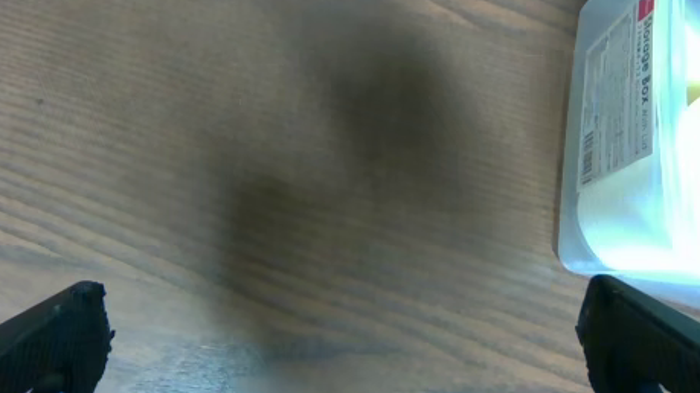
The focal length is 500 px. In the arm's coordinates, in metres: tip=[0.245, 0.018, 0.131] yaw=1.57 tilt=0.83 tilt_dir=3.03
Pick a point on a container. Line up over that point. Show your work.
Container: pixel (671, 12)
Spot straight below the gripper: (294, 315)
Offset right in the image ≈ 0.139 m
Offset up in the image ≈ 0.111 m
Image right, in the arm's axes = (cos(yaw), sin(yaw)) = (cos(1.57), sin(1.57)) = (0.001, 1.000)
Image up, in the arm's axes = (-sin(yaw), cos(yaw)) = (-1.000, 0.001)
Move = offset right · image right + offset up · image up = 0.139 · (0.001, 1.000) + 0.111 · (-1.000, 0.001) = (-0.111, 0.139) m
Goal = tip + move = (0.245, 0.018) + (-0.111, 0.139) = (0.134, 0.157) m
Length of the move = √((-0.111)² + 0.139²) = 0.178 m
Lined up already (within 0.02 m)? 0.178 ≥ 0.02, so no
